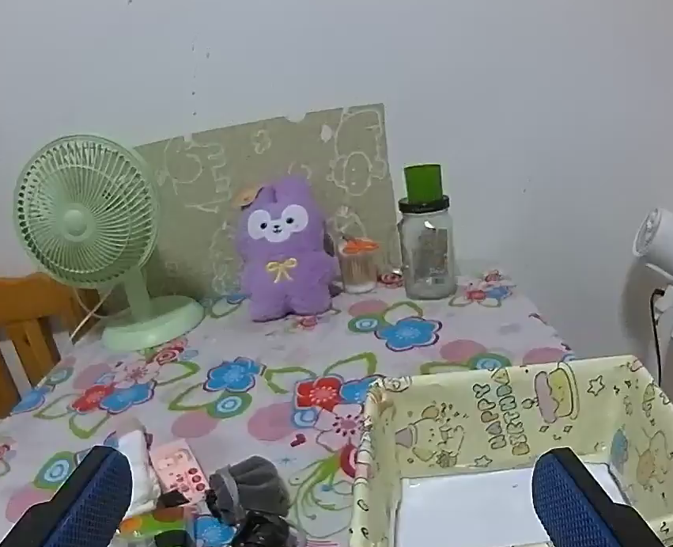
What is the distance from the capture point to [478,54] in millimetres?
713

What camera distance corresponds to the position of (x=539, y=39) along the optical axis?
70.0 cm

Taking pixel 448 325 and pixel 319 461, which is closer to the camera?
pixel 319 461

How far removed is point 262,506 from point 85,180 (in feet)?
1.50

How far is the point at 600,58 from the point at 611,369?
0.66 m

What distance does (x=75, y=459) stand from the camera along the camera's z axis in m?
0.42

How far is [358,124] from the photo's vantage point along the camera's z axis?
2.476ft

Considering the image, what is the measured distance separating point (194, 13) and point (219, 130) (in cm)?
20.8

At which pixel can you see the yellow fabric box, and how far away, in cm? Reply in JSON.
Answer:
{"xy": [453, 516], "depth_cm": 30.1}

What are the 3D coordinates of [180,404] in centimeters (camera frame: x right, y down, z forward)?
(-17.4, 14.4, 51.0)

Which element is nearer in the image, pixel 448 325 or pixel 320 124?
pixel 448 325

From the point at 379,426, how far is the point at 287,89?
1.962 feet

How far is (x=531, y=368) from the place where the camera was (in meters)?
0.31

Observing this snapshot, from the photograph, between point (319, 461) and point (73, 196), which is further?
point (73, 196)

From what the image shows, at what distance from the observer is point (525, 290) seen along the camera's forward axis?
32.88 inches

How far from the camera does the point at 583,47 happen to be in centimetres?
69.9

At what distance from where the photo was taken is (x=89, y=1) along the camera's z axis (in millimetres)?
673

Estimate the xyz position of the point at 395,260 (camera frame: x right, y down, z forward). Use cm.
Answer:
(9.9, -2.3, 82.6)
